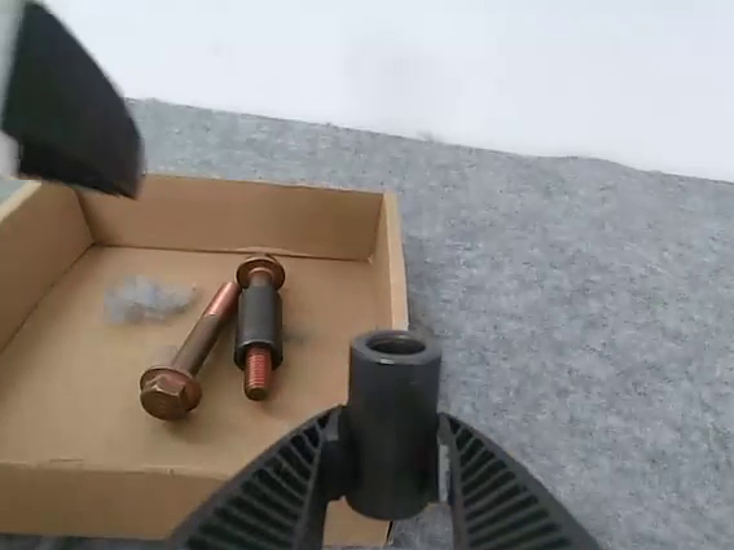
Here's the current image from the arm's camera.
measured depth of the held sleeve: 115 mm
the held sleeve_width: 18 mm
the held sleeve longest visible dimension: 39 mm
